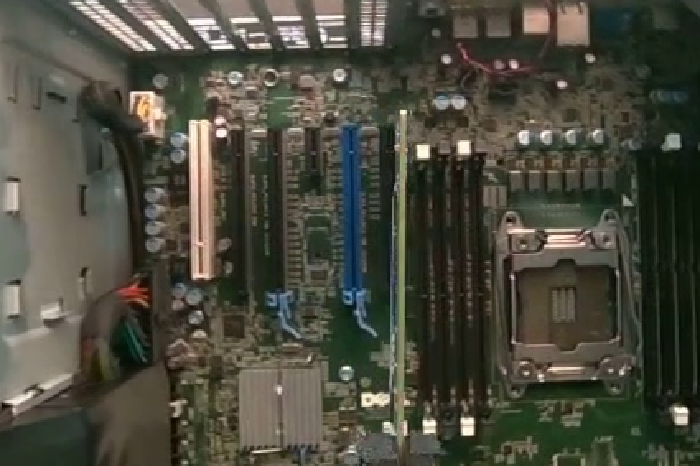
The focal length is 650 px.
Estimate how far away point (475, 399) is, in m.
0.356
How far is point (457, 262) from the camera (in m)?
0.360
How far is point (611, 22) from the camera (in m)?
0.360
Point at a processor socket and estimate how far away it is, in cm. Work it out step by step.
Location: (559, 282)
Endpoints: (562, 230), (564, 381)
Apparent size = √((564 − 562)² + (381 − 230)²) = 151 px
Actual size ≈ 8.3 cm
Depth = focal length × actual size / apparent size = 650 × 8.3 / 151 = 35.7 cm
